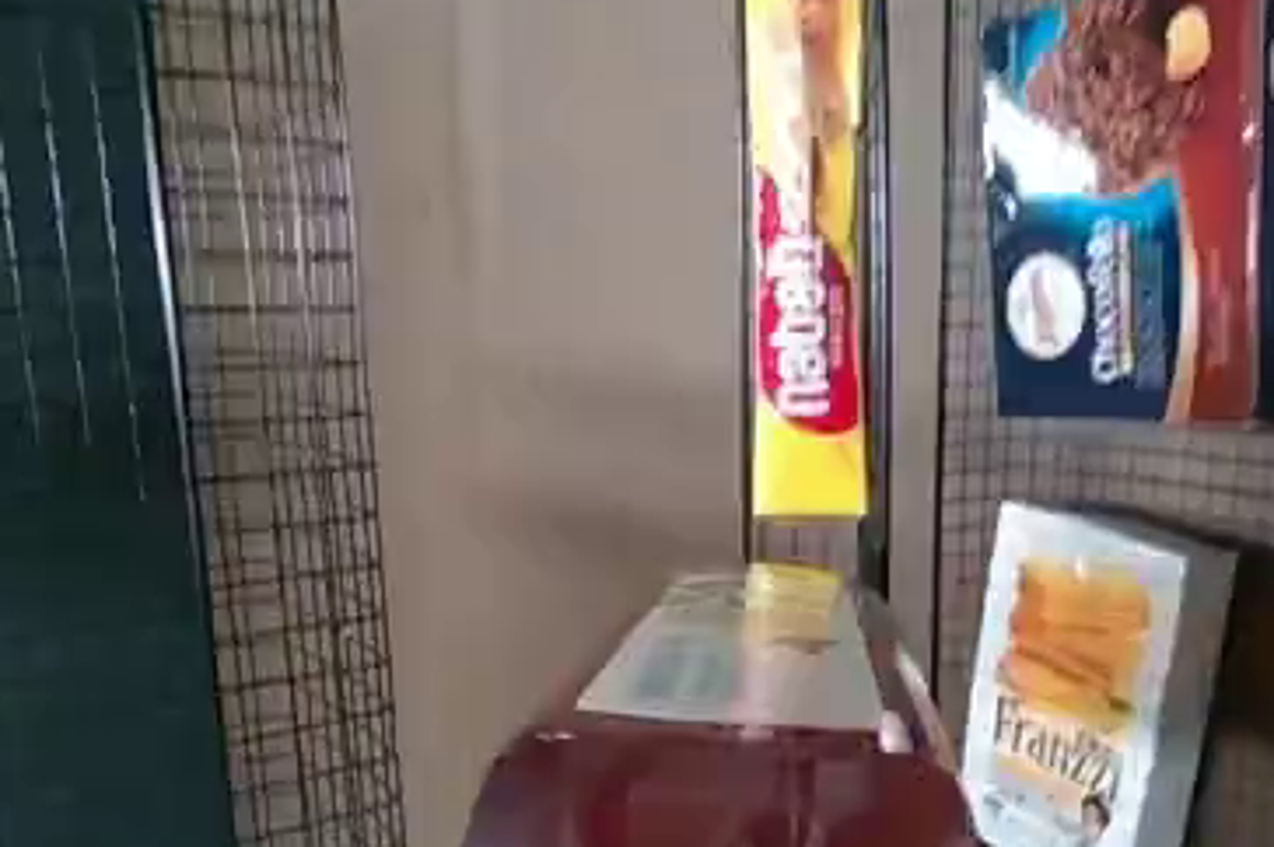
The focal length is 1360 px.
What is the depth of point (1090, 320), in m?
0.51
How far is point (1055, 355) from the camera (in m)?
0.53
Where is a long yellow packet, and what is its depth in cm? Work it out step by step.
Position in the image: (806, 229)
Opposite edges: (749, 182), (858, 181)
Apparent span = sqrt((858 - 749)**2 + (182 - 181)**2) = 109 px
Physical span ~ 3.3 cm
Depth = focal length * physical span / apparent span = 1360 * 3.3 / 109 = 41.2 cm
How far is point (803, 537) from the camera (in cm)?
75.0
